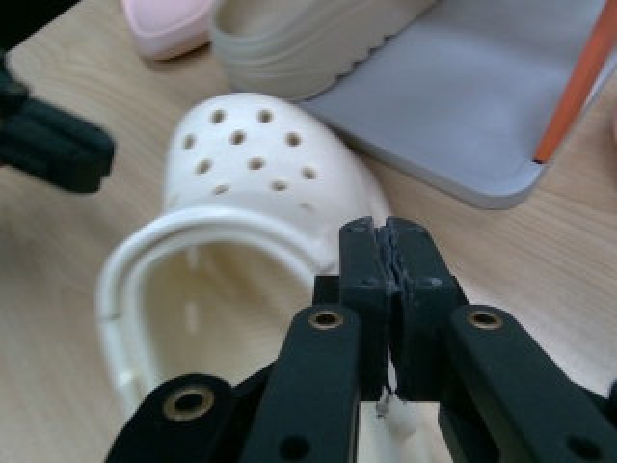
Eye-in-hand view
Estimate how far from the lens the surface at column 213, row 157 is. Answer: Estimated at 195 mm.
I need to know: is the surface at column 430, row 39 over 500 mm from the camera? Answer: No
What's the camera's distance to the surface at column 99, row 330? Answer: About 249 mm.
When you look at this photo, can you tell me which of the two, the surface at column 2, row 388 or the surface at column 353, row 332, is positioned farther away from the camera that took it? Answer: The surface at column 2, row 388 is the farther one.
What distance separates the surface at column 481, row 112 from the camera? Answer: Around 234 mm.
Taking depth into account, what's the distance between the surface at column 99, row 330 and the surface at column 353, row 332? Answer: It comes to 225 mm.
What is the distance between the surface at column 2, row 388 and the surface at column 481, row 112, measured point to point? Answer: It comes to 312 mm.
